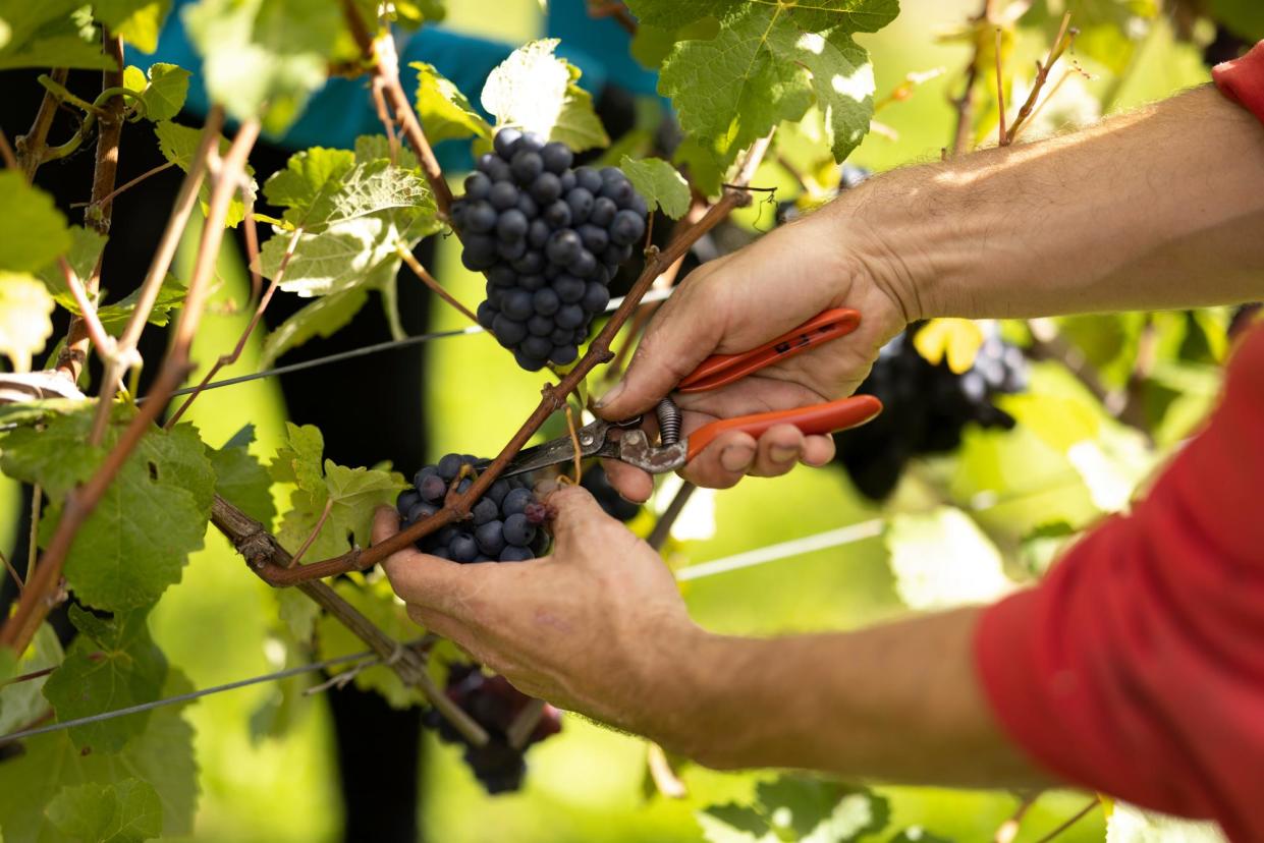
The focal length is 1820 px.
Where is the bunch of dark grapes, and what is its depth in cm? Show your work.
Position in the image: (545, 242)
Edge pixels: (543, 139), (547, 361)
Size in the image = √((547 - 543)² + (361 - 139)²) = 222 px
Real size ≈ 10.9 cm
Depth = focal length × real size / size in the image = 1820 × 10.9 / 222 = 89.4 cm
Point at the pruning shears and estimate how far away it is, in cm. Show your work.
Position in the image: (706, 434)
Edge pixels: (501, 475), (858, 324)
Size in the image = √((858 - 501)² + (475 - 324)²) = 388 px
Real size ≈ 20.9 cm
Depth = focal length × real size / size in the image = 1820 × 20.9 / 388 = 98.0 cm
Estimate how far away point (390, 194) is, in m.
0.935
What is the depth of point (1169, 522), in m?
0.710
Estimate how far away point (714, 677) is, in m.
0.805
